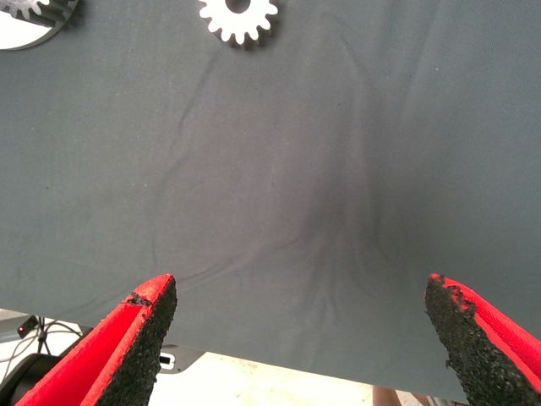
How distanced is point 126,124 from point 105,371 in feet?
0.731

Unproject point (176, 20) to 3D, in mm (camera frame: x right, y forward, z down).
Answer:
(-70, 228, -126)

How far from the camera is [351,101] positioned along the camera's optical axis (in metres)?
0.243

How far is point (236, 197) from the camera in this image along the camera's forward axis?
0.267m

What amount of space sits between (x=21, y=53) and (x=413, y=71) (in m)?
0.288

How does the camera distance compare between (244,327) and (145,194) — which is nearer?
(145,194)

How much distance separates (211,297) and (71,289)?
0.419 ft

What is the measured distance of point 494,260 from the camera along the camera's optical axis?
0.281 metres

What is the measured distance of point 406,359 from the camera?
0.315m

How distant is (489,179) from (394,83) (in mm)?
112

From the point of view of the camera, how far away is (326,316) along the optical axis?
30.2cm

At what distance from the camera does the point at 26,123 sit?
251 mm

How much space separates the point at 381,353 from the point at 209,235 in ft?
0.666

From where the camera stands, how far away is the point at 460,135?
0.819 ft

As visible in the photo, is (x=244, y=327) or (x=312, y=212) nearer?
(x=312, y=212)

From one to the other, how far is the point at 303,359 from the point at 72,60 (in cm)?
32.6

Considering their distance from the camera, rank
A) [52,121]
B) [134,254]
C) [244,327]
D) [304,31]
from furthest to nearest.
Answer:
[244,327], [134,254], [52,121], [304,31]

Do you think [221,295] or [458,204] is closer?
[458,204]

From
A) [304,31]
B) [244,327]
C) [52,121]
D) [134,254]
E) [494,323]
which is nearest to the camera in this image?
[494,323]

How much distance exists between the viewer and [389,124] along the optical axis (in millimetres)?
248

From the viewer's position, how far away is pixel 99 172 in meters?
0.261

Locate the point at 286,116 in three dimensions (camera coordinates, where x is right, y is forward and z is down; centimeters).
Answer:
(0.9, 24.7, -6.3)

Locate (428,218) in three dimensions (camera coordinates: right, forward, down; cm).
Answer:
(12.8, 27.0, 1.7)
